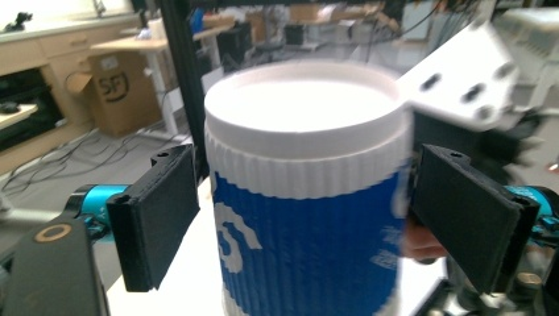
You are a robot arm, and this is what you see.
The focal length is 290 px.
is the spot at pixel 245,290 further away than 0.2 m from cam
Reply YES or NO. NO
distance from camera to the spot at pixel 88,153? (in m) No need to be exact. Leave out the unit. 2.13
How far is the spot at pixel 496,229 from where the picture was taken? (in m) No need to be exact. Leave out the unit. 0.07
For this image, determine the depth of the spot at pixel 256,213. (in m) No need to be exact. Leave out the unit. 0.07
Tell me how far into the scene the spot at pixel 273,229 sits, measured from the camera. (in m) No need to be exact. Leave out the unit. 0.07
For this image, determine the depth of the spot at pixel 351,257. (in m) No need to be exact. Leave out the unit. 0.08
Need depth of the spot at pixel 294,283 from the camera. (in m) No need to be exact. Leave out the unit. 0.08
